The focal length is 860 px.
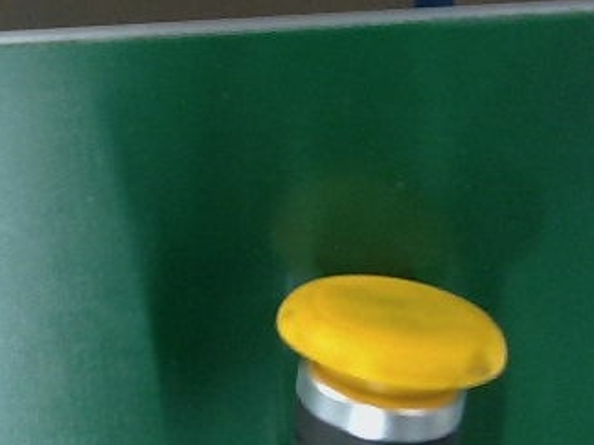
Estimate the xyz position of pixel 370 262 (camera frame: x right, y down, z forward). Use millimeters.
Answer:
(14, 8, 164)

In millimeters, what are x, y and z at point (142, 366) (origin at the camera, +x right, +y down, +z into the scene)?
(-30, 28, 167)

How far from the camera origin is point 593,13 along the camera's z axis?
0.506 feet

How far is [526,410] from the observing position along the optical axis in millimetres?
173

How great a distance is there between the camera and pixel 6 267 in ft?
0.526

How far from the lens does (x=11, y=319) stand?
163 millimetres

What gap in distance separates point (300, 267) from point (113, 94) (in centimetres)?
4.8

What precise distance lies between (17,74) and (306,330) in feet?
0.227

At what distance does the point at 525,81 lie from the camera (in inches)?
6.17

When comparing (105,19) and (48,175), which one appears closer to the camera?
(48,175)

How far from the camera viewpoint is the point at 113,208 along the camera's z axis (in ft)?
0.521

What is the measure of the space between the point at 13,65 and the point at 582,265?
0.112 meters

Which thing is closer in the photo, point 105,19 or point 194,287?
point 194,287

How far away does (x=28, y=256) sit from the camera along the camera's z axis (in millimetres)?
160

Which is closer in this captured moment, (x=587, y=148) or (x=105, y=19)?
(x=587, y=148)

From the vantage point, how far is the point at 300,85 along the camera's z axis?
155 millimetres

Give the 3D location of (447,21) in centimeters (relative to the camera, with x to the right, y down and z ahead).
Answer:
(2.7, -3.6, 15.3)

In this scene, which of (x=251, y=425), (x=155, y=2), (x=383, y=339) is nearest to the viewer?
(x=383, y=339)

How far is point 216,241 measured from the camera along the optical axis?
0.529 ft

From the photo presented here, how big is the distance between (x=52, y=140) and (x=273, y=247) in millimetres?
45

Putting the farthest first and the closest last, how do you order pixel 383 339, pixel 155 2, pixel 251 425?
pixel 155 2 → pixel 251 425 → pixel 383 339

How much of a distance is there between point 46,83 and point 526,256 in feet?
0.312
